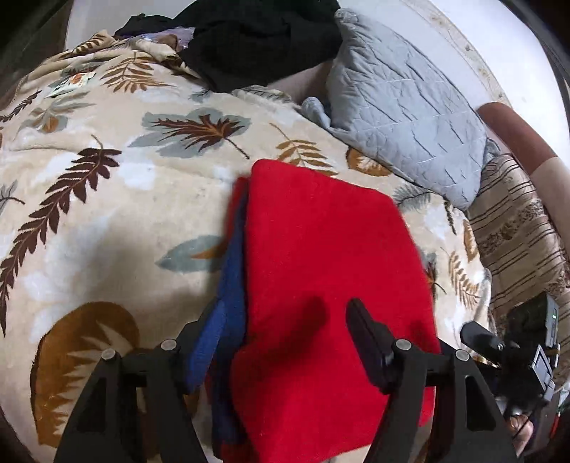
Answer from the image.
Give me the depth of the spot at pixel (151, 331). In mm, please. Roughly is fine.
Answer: 116
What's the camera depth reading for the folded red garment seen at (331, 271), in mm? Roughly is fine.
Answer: 157
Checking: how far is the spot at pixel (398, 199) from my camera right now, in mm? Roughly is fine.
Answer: 367
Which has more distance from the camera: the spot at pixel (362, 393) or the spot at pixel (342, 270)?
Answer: spot at pixel (342, 270)
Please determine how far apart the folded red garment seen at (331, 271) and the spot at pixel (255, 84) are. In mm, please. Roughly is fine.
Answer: 400
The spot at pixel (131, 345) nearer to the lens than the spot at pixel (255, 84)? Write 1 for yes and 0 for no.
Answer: 1
